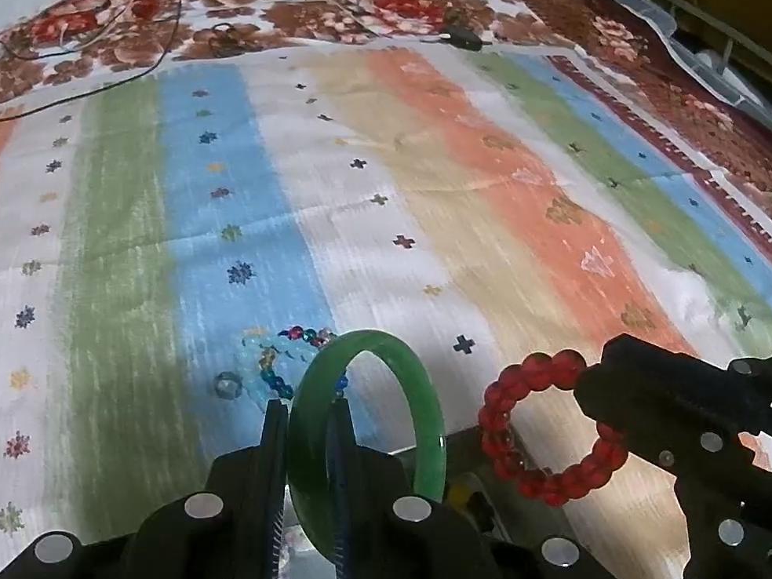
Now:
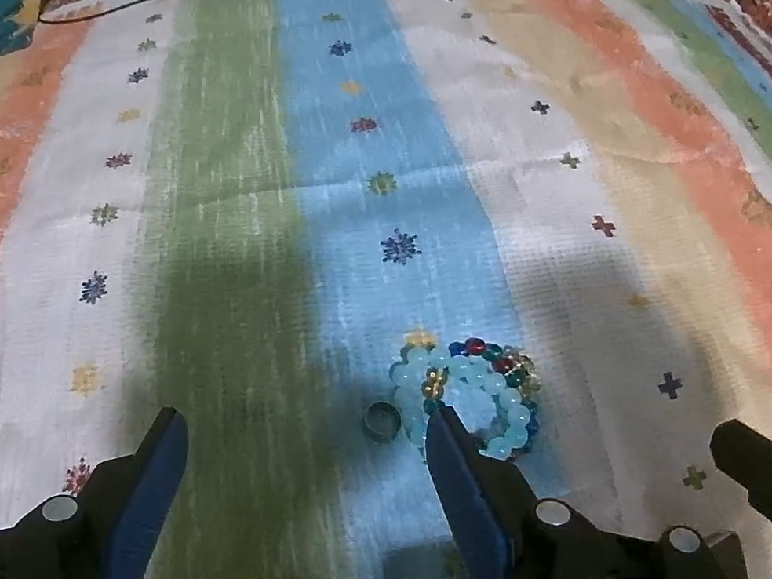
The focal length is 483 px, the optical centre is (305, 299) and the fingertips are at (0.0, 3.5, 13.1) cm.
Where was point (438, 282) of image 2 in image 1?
[269, 293]
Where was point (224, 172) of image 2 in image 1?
[118, 235]
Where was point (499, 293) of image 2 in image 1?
[315, 296]
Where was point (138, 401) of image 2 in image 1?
[58, 390]
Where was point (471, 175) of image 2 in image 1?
[297, 219]
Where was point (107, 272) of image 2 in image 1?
[35, 305]
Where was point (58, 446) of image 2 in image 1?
[0, 428]
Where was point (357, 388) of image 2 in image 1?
[210, 367]
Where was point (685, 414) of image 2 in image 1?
[478, 363]
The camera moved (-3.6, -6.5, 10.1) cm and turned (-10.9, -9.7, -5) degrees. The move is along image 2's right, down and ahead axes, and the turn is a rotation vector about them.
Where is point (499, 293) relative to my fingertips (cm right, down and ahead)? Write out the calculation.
Match in image 1: (315, 296)
Lens distortion: too large to triangulate
Depth ≈ 25.8 cm
Right of the camera ≈ 10.9 cm
Down from the camera ≈ -0.3 cm
Offset = (right, down, depth) - fingertips = (10.9, -0.3, 25.8) - (0.0, 3.5, 13.1) = (10.9, -3.8, 12.7) cm
Would the fingertips close on that exact spot? no
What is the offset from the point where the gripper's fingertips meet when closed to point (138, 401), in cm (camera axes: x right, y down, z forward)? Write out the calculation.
Match in image 1: (58, 390)
Lens distortion: noticeable, but triangulation still works here
Corrected for the turn = (58, 390) rotated by (10.9, 9.7, 5) degrees = (154, 277)
Parallax in y = 277 - 401 = -124 px
Pixels from centre = 277 - 299 = -22 px
Depth = (focal length * move down - pixels from centre * move ahead) / parallax = (483 * (-6.5) - (-22) * 10.1) / (-124) = (-3139.5 - (-222.2)) / (-124) = -2917.3 / (-124) = 23.5 cm
Right of the camera ≈ -8.6 cm
Down from the camera ≈ 5.3 cm
Offset = (right, down, depth) - fingertips = (-8.6, 5.3, 23.5) - (0.0, 3.5, 13.1) = (-8.6, 1.8, 10.4) cm
Would the fingertips close on that exact spot? no
